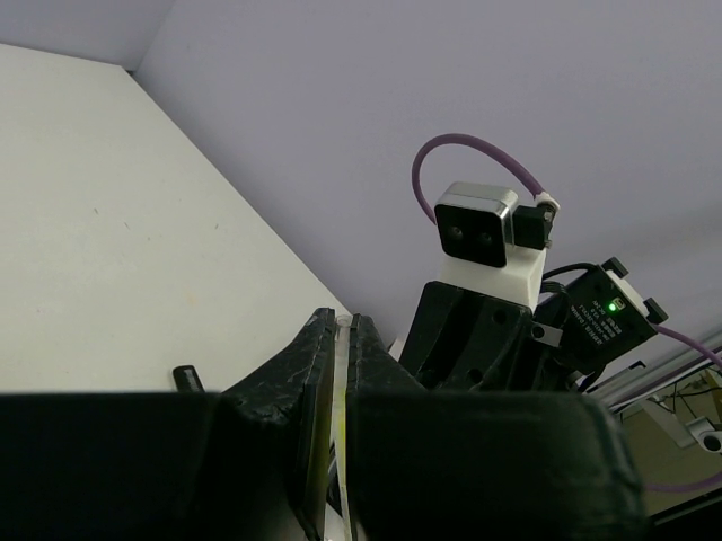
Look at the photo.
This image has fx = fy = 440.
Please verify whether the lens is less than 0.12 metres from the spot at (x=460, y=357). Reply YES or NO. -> NO
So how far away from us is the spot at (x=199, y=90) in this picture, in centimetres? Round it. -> 80 centimetres
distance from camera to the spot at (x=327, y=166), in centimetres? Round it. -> 77 centimetres
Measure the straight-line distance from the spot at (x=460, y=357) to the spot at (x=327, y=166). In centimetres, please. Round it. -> 59 centimetres
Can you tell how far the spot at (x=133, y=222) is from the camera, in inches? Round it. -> 22 inches
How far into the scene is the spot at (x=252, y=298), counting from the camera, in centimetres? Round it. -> 62 centimetres
